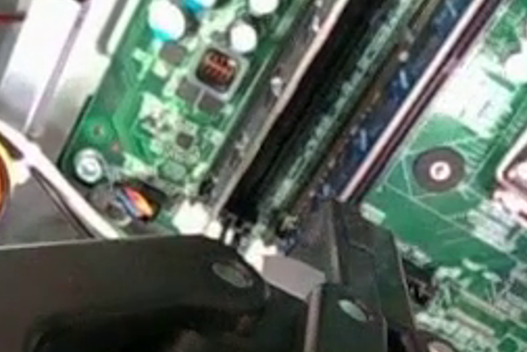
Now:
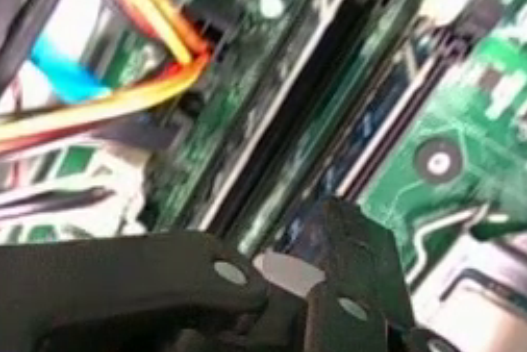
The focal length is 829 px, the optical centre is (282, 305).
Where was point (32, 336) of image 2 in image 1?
on the gripper
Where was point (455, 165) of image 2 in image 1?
out of view
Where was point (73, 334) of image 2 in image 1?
on the gripper
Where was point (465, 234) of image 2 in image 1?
out of view
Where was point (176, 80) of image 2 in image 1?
out of view
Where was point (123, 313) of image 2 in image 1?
on the gripper
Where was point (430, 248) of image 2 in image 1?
out of view
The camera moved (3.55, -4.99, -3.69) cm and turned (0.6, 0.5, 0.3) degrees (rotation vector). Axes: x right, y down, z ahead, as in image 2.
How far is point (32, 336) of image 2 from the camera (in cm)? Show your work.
In image 1: it moves with the camera, so can't triangulate
Depth ≈ 8.8 cm
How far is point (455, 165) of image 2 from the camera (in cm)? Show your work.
In image 1: out of view, so can't triangulate
Depth ≈ 20.3 cm
